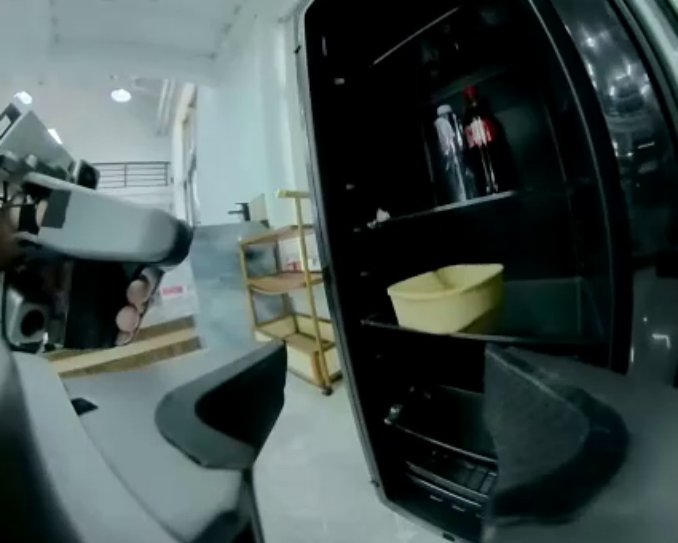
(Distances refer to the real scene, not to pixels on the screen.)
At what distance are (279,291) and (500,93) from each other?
1017 millimetres

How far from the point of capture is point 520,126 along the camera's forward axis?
32.4 cm

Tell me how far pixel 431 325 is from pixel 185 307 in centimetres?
226.2

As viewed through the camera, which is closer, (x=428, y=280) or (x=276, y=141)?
(x=428, y=280)

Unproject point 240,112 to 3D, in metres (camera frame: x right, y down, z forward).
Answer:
(-0.919, -1.329, 1.777)

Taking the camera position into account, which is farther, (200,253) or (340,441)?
(200,253)

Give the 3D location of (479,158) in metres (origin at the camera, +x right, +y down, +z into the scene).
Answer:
(0.261, -0.205, 0.367)

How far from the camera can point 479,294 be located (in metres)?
0.26

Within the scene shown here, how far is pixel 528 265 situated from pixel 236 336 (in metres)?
1.49

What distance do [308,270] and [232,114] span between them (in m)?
1.99

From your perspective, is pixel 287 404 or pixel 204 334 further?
pixel 204 334

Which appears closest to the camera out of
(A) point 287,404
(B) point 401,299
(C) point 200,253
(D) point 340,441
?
(B) point 401,299

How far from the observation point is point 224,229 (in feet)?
4.48

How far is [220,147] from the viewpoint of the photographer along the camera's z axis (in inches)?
88.69

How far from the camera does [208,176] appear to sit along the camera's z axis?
275.8 centimetres

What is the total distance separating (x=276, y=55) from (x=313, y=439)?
243.0cm

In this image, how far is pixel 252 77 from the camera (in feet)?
5.04

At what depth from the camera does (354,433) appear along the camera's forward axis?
0.74 metres

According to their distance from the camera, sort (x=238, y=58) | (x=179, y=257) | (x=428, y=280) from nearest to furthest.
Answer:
(x=179, y=257) → (x=428, y=280) → (x=238, y=58)

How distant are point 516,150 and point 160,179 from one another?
8228mm

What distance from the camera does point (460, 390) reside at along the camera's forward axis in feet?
1.42

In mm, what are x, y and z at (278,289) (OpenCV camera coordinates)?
(-263, 82, 1063)

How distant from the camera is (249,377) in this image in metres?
0.08
